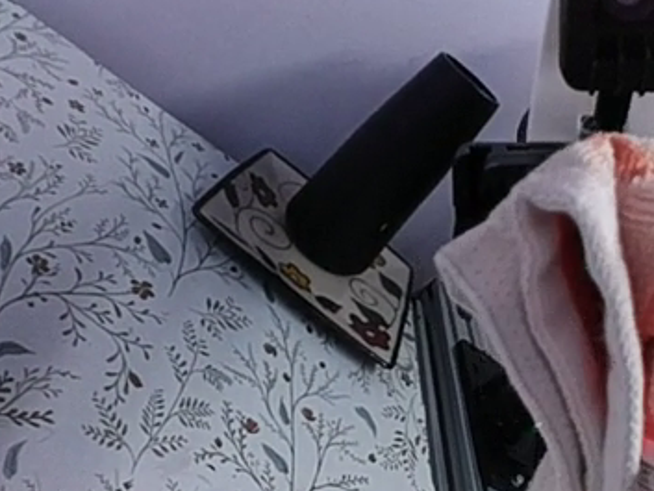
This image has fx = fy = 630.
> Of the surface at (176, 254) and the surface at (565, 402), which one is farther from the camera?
the surface at (176, 254)
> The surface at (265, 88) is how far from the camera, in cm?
65.7 centimetres
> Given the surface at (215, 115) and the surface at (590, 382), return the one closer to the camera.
the surface at (590, 382)
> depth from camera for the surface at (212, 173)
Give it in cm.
59.7 centimetres
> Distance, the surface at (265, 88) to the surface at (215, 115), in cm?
6.3 centimetres
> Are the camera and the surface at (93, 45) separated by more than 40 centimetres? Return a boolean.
true
